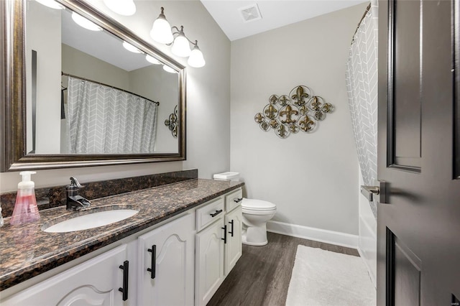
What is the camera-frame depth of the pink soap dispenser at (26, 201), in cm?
75.2
